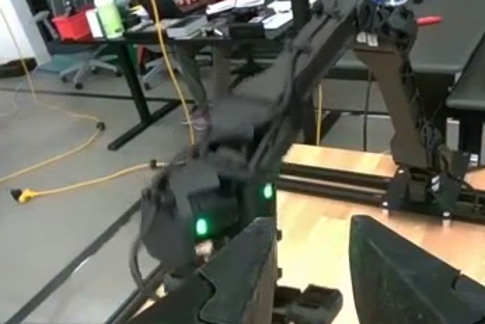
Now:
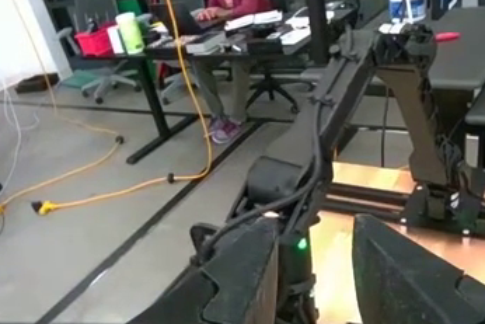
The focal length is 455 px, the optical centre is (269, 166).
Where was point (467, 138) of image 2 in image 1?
[448, 122]
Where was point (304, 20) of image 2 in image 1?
[287, 4]
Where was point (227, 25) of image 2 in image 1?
[209, 9]
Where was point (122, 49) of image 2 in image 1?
[101, 33]
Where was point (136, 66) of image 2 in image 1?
[116, 51]
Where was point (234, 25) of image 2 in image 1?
[216, 9]
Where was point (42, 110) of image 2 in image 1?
[20, 96]
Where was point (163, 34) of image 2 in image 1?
[143, 17]
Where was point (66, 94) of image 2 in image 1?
[44, 80]
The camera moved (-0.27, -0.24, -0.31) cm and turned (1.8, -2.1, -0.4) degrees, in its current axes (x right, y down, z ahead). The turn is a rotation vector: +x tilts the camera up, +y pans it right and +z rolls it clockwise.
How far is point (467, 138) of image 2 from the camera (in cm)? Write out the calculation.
In image 1: (448, 122)
Lens distortion: small
Corrected for the turn = (448, 122) rotated by (-1.8, 2.1, 0.4) degrees = (467, 137)
Disparity in y = 137 - 138 = -1 px, too small to triangulate
Estimated depth ≈ 107.2 cm
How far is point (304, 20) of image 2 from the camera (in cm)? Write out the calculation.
In image 1: (287, 4)
Lens distortion: small
Corrected for the turn = (287, 4) rotated by (-1.8, 2.1, 0.4) degrees = (305, 20)
Disparity in x = 305 - 304 = 1 px, too small to triangulate
Estimated depth ≈ 245.6 cm
